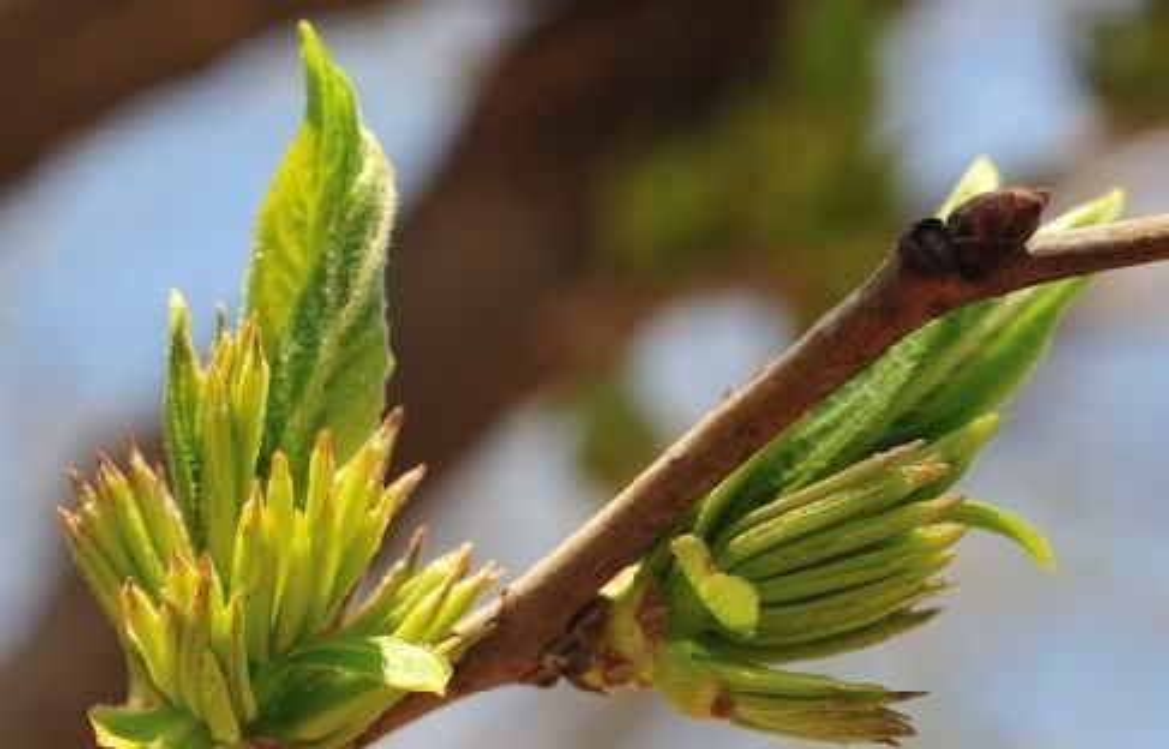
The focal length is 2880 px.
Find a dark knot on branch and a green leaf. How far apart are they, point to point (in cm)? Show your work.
Dark knot on branch: at (975, 234), depth ≈ 12.9 cm
Green leaf: at (322, 270), depth ≈ 15.1 cm
Gap across the image ≈ 3.1 cm
Depth gap = 15.1 − 12.9 = 2.2 cm
Straight-line distance = √(gap across the image² + depth gap²) = √(3.1² + 2.2²) = 3.8 cm
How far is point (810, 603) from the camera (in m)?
0.14
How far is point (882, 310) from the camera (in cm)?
13.1
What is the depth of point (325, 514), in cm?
14.0
